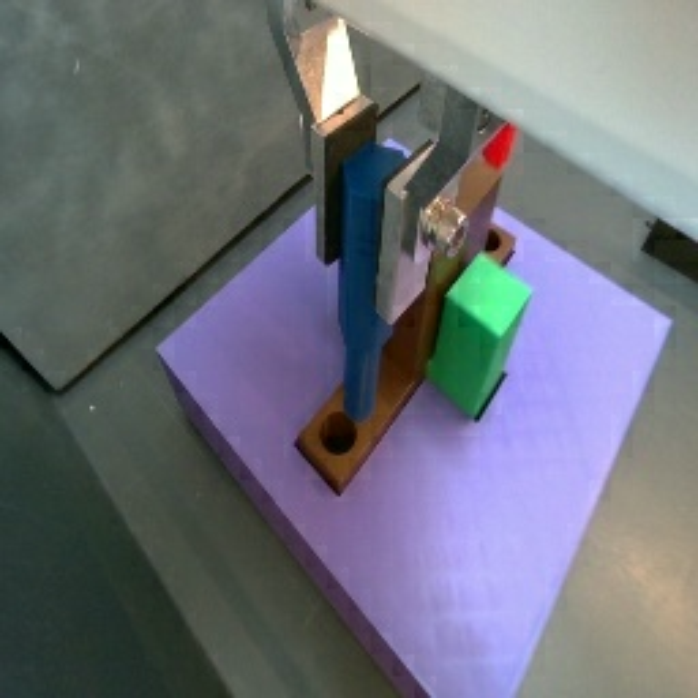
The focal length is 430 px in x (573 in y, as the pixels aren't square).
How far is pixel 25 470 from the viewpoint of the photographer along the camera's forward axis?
21.4cm

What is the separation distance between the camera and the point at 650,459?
0.282 metres

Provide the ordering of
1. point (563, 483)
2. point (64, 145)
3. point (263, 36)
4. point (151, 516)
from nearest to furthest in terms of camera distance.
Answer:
1. point (563, 483)
2. point (151, 516)
3. point (64, 145)
4. point (263, 36)

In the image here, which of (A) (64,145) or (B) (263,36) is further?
(B) (263,36)

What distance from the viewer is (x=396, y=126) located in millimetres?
472

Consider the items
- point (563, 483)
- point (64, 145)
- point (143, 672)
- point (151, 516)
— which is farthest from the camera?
point (64, 145)

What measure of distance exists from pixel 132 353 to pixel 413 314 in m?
0.231

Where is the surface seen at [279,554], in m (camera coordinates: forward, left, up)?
(0.255, 0.037, -0.091)

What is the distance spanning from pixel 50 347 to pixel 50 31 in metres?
0.169

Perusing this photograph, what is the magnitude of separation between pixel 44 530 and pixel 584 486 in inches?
10.27

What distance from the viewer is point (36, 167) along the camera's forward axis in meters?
0.298

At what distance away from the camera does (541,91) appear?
62 millimetres

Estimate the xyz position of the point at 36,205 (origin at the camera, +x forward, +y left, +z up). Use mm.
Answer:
(298, 214, 77)

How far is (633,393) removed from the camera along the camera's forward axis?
243 millimetres

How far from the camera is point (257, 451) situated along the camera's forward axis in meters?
0.229

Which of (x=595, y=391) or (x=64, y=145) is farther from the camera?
(x=64, y=145)

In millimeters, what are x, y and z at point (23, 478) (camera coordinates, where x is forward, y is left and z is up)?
(206, 155, -46)

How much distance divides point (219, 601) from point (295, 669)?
0.172ft

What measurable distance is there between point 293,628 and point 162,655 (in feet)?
0.223

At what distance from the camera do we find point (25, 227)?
0.968ft

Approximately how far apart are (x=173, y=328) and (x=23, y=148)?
0.135 m

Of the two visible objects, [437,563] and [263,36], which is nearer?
[437,563]

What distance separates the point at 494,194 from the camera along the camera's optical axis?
21.2cm
